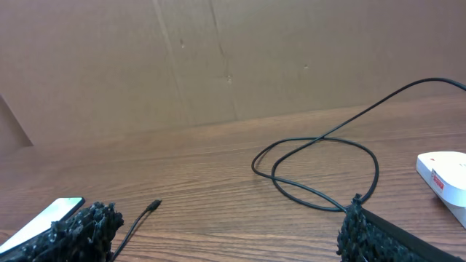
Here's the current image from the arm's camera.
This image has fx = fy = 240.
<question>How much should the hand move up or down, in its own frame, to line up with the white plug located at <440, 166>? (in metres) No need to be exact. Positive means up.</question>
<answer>-0.08</answer>
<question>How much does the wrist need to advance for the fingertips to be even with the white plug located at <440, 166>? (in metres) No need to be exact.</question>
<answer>0.17</answer>
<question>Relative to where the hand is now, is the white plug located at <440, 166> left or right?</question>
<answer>right</answer>
